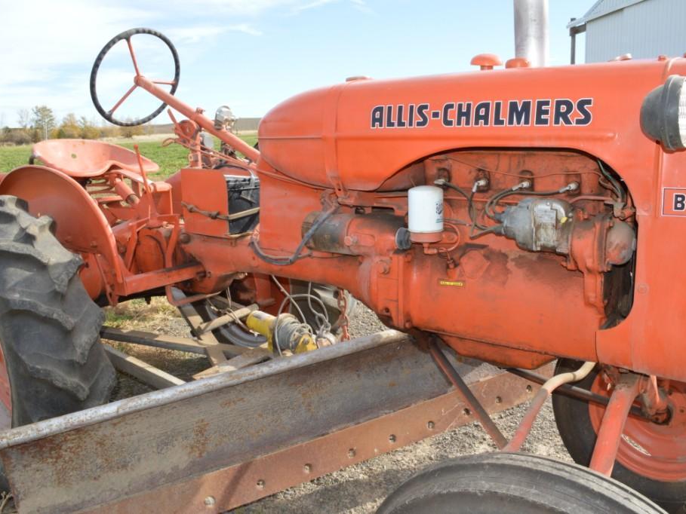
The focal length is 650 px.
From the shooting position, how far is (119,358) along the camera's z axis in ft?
10.8

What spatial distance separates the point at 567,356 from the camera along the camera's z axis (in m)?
2.00

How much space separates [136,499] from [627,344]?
151 centimetres

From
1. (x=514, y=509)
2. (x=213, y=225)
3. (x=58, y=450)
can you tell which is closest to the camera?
(x=514, y=509)

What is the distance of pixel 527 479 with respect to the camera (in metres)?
1.55

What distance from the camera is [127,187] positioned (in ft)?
12.5

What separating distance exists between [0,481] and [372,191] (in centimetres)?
187

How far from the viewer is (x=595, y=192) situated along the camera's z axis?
193 cm

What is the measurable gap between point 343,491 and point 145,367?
1.10 m

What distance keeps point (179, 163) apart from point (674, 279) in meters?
23.7

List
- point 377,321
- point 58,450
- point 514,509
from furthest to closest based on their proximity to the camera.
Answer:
point 377,321 > point 58,450 > point 514,509

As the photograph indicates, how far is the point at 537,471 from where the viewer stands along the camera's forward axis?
1553 millimetres

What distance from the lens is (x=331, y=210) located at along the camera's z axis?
8.10 ft

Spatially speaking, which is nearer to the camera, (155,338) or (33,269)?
(33,269)

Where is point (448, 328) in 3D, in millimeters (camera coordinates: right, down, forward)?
(355, 239, 2193)

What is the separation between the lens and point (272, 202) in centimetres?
276

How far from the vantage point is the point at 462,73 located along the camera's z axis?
2.04 m

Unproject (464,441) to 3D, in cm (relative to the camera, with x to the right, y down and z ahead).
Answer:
(59, 89, 316)

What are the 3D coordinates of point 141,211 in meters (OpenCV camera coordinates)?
(-1.11, -0.25, 3.62)

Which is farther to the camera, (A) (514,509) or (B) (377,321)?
(B) (377,321)

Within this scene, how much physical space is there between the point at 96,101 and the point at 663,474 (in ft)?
11.4

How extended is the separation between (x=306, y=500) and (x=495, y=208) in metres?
1.49

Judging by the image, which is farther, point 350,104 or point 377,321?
point 377,321
